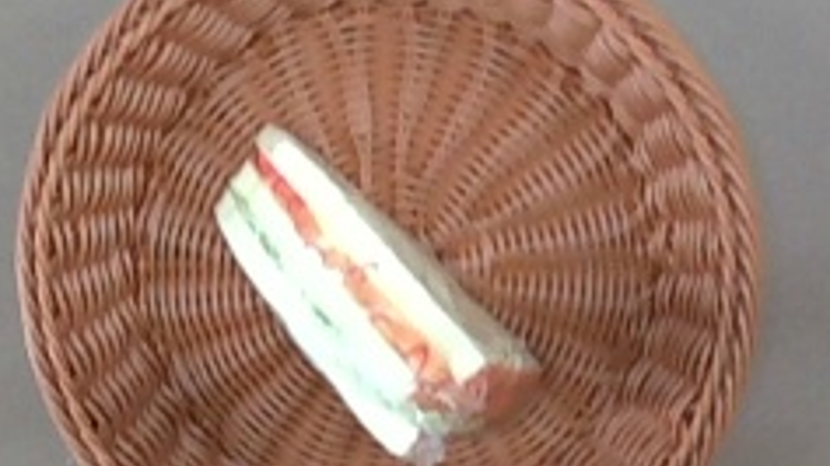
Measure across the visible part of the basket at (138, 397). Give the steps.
Actual size ≈ 29.1 cm
Edges: (19, 264), (758, 264)
Size in pixels = 758 - 19 = 739 px
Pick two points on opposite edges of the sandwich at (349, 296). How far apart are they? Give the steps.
Actual size ≈ 5.9 cm
Edges: (298, 350), (405, 239)
Size in pixels = sqrt((405 - 298)^2 + (350 - 239)^2) = 154 px
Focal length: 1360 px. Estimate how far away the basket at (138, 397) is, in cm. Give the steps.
Depth = focal length * actual size / size in pixels = 1360 * 29.1 / 739 = 53.6 cm
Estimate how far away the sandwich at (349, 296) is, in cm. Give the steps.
Depth = focal length * actual size / size in pixels = 1360 * 5.9 / 154 = 52.1 cm
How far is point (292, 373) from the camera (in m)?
0.60
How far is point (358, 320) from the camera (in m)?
0.50
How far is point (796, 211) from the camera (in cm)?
58.7
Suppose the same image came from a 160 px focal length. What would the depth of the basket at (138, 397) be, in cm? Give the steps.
Depth = focal length * actual size / size in pixels = 160 * 29.1 / 739 = 6.3 cm
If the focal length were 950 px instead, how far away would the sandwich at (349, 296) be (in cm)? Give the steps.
Depth = focal length * actual size / size in pixels = 950 * 5.9 / 154 = 36.4 cm
